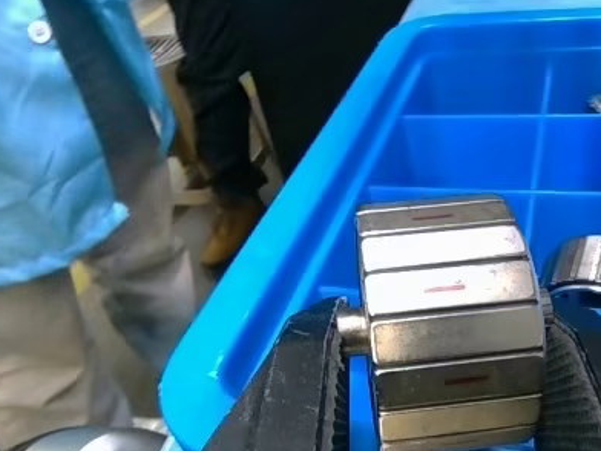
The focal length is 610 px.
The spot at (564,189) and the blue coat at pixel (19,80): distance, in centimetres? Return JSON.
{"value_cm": 48.4}
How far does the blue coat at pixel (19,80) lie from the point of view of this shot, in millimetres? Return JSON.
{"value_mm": 539}
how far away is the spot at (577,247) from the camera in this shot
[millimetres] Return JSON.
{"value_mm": 163}
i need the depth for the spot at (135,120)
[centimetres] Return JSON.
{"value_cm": 73.5}
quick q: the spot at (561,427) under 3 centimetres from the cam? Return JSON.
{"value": false}
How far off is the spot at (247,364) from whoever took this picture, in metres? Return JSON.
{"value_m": 0.129}
